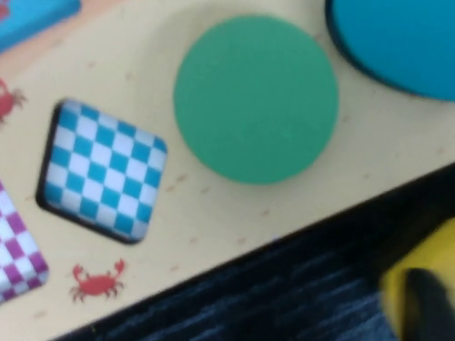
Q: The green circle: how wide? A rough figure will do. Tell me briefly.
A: About 3 cm.
